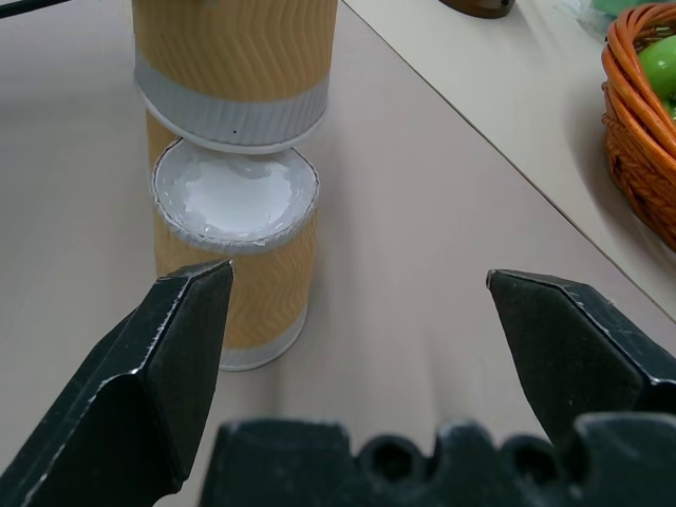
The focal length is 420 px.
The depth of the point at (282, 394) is 0.184 m.
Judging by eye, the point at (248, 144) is 0.123 m from the camera.
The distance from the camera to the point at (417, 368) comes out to 0.204 m.
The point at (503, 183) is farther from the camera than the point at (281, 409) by 0.118 m.
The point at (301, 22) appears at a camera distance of 0.106 m.
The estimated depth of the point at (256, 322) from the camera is 0.157 m.
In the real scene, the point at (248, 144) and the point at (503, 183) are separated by 0.230 m, point to point.
